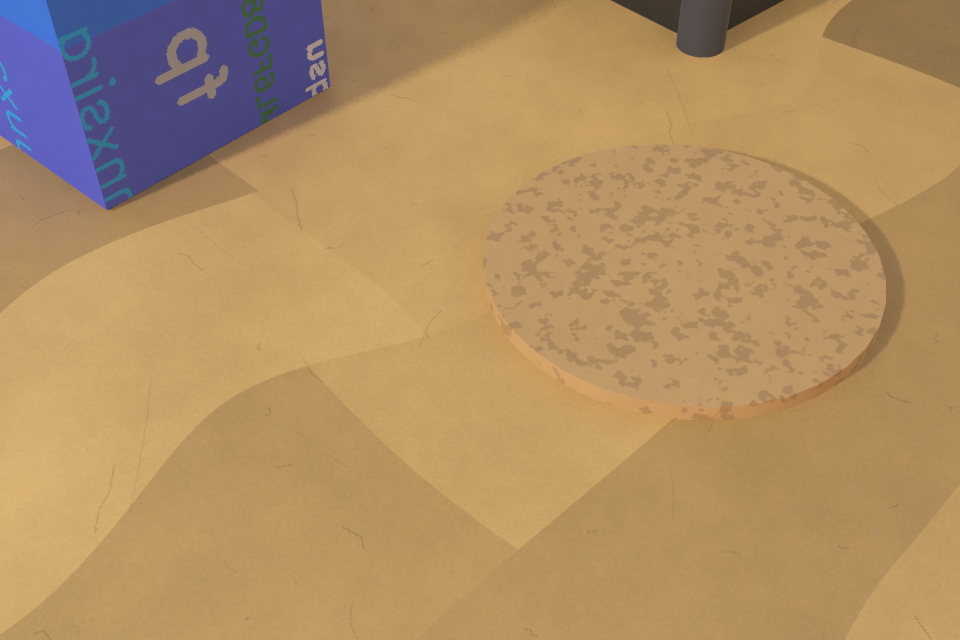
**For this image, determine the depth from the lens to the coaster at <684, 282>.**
0.254 meters

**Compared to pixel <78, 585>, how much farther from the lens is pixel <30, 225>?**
0.073 meters

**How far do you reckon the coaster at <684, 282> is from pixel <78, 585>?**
0.138 meters

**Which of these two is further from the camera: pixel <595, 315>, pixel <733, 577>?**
Pixel <595, 315>

